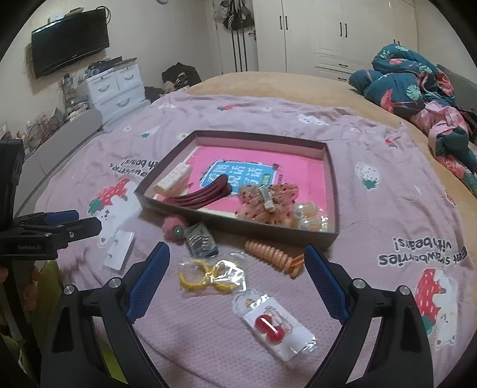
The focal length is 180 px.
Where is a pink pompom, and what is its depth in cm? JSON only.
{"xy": [174, 225], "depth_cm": 23.6}
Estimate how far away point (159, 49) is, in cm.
161.6
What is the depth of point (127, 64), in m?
1.049
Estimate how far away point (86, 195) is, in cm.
32.9
